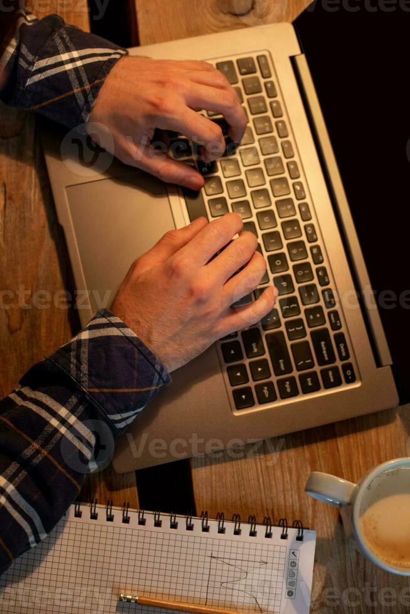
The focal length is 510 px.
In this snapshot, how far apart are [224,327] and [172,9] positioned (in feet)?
1.36

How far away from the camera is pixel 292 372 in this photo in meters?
0.55

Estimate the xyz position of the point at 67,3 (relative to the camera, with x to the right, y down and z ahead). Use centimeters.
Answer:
(-17, -38, 63)

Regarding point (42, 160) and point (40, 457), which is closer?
point (40, 457)

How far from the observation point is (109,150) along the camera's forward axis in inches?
23.2

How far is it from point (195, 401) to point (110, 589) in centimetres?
22

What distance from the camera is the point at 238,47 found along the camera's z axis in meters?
0.61

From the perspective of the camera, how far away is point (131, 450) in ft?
1.79

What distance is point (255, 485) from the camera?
587 mm

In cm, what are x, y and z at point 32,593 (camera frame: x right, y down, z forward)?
(-19, 31, 55)

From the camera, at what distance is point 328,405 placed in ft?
1.84

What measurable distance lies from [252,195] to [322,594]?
0.46 metres

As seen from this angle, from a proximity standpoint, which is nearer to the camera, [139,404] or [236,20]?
[139,404]

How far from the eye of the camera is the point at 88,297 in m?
0.57

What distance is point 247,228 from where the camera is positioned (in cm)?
58

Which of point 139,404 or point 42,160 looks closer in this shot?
point 139,404

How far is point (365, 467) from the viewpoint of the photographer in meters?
0.60

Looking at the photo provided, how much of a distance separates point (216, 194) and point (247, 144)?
0.23 ft

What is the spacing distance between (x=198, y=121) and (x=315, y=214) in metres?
0.17

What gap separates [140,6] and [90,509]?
2.00ft

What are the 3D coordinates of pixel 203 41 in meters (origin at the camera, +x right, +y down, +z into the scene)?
(0.00, -0.32, 0.61)
